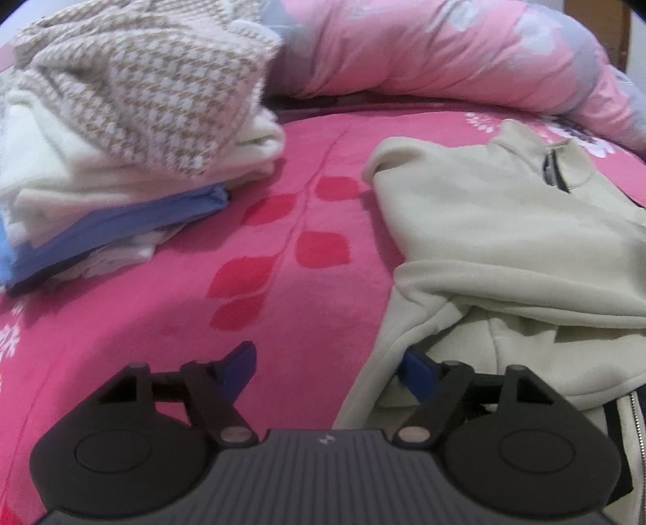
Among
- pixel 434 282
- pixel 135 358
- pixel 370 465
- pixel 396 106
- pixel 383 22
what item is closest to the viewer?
pixel 370 465

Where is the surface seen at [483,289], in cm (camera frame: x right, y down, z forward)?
(7.9, 0.4, 13.5)

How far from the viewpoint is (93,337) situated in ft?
0.630

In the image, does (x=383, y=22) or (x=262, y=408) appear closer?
(x=262, y=408)

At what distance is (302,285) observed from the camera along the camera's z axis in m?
0.214

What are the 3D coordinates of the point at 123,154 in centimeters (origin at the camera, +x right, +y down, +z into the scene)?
(-14.5, -9.2, 17.2)

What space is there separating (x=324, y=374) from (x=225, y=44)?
0.765 feet

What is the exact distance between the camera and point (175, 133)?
0.169m

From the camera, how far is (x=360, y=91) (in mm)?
383

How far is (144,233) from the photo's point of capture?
24.2 cm

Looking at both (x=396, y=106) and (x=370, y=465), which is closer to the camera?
(x=370, y=465)

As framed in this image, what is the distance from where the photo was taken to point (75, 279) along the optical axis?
0.238 metres

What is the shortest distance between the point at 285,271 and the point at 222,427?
0.544ft

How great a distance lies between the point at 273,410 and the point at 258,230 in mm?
155

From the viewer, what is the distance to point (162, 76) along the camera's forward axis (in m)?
0.149

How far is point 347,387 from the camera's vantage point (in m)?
0.161

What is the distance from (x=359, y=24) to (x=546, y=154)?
0.943 feet

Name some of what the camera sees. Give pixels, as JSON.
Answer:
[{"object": "pullover", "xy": [505, 242]}]
